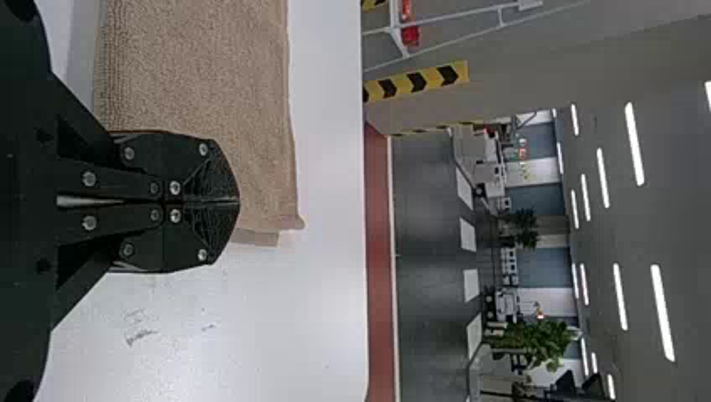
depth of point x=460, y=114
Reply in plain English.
Along the camera's viewing axis, point x=460, y=114 is 2.64 m out.

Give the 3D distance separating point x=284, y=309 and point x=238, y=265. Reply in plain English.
The estimated distance from point x=238, y=265 to point x=284, y=309 is 0.07 m.

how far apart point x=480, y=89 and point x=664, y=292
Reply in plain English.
A straight line from point x=480, y=89 to point x=664, y=292 would be 4.56 m long.

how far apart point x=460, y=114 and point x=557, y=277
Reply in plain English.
Point x=460, y=114 and point x=557, y=277 sit about 11.50 m from each other.

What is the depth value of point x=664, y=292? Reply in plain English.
From the viewpoint of this photo, point x=664, y=292 is 4.79 m away.

